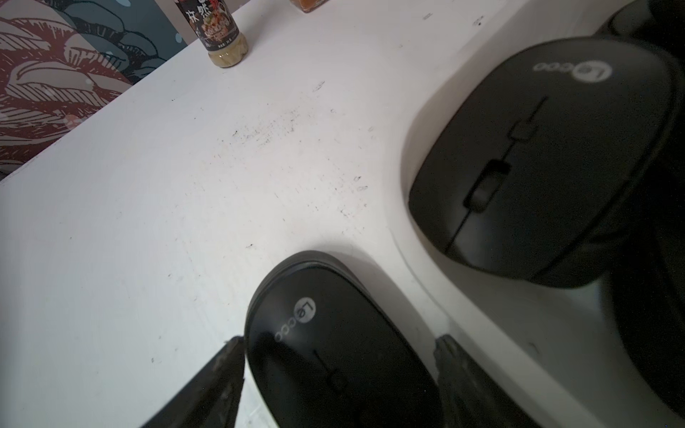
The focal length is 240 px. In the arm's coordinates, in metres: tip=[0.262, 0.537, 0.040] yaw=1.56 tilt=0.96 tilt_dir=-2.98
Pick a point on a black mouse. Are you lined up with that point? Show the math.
Black mouse: at (333, 352)
Where the gripper would land if lowered straight down: (341, 348)
Gap right in the image: about -0.002 m
Gap up in the image: about -0.002 m
Image right, in the arm's axes = (cos(yaw), sin(yaw)) = (cos(1.56), sin(1.56)) = (0.011, 1.000)
Image up, in the arm's axes = (-sin(yaw), cos(yaw)) = (-1.000, 0.011)
Move = gap right * image right + gap up * image up = -0.002 * (0.011, 1.000) + (-0.002) * (-1.000, 0.011) = (0.002, -0.002) m
Target = tip + move = (0.262, 0.537) + (0.002, -0.002) = (0.264, 0.535) m
Length of the move = sqrt(0.002^2 + (-0.002)^2) = 0.003 m
Lined up (within 0.02 m)? 0.003 < 0.02, so yes
